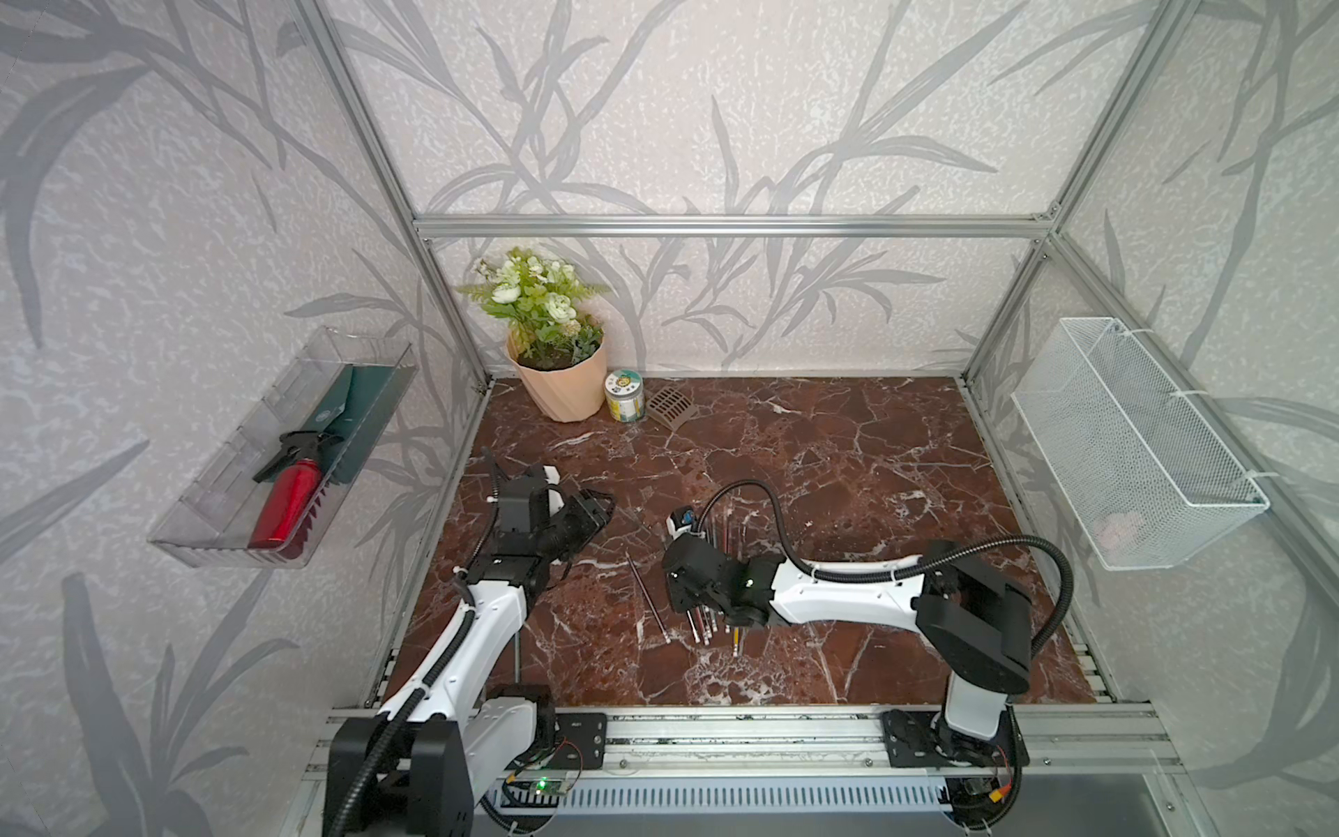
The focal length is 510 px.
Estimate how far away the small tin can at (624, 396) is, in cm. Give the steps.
Physical size ≈ 11.9 cm
Edge pixels: (622, 368), (627, 423)
Size in the image = √((627 - 622)² + (423 - 368)²) = 55 px
Depth = focal length × physical size / size in the image = 510 × 11.9 / 55 = 110.3 cm
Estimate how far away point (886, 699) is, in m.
0.791
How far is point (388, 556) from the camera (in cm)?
92.3
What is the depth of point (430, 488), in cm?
105.2
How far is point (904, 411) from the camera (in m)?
1.170
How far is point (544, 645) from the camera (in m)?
0.843
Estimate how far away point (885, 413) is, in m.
1.162
